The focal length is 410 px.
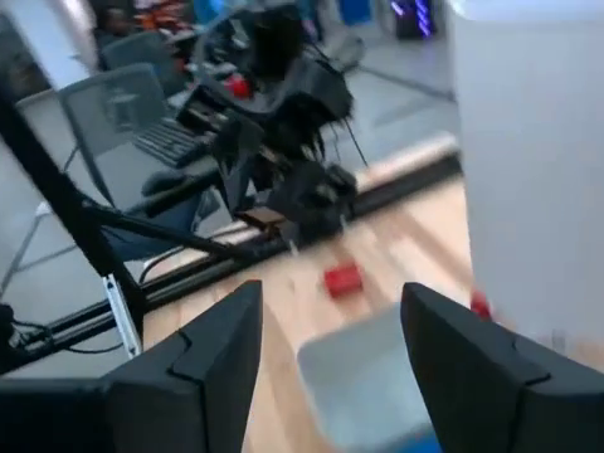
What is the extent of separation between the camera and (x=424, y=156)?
94.3cm

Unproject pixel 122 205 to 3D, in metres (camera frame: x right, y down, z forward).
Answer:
(-0.475, -0.055, 1.068)

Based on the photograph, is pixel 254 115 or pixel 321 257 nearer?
pixel 254 115

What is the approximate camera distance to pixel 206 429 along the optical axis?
0.203ft

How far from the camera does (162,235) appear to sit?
70.5 cm

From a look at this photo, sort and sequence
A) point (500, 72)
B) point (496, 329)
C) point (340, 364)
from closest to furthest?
1. point (496, 329)
2. point (500, 72)
3. point (340, 364)

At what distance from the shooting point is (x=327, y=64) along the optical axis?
1.188 feet

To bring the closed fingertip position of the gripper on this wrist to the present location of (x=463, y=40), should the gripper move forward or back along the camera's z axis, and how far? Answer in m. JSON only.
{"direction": "forward", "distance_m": 0.144}

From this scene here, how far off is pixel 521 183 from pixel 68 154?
4.43 metres

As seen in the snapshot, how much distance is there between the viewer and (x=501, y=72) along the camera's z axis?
0.24m

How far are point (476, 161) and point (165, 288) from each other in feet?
2.18

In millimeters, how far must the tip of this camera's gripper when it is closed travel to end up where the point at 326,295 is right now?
579

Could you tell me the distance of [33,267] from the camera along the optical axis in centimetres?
317.7

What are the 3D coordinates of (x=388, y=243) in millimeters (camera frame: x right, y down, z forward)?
(156, 31, 743)

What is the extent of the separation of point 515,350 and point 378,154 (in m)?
3.30

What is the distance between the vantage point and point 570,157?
0.782 ft

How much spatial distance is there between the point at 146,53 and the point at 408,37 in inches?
163.20

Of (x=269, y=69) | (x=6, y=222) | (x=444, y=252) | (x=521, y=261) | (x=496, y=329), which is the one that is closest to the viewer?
(x=496, y=329)

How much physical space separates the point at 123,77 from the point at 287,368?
5.903ft

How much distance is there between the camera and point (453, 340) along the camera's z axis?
0.255 feet

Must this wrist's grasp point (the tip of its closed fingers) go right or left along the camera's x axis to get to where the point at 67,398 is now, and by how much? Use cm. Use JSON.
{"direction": "left", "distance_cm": 2.9}

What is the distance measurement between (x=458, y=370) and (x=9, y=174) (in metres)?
6.51

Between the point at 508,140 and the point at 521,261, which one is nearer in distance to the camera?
the point at 508,140

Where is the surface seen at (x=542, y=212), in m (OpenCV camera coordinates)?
(0.157, -0.009, 0.267)

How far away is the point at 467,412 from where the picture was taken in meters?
0.07

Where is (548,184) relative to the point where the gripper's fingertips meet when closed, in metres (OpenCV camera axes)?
(0.144, -0.045, 0.146)

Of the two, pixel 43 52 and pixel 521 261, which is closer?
pixel 521 261
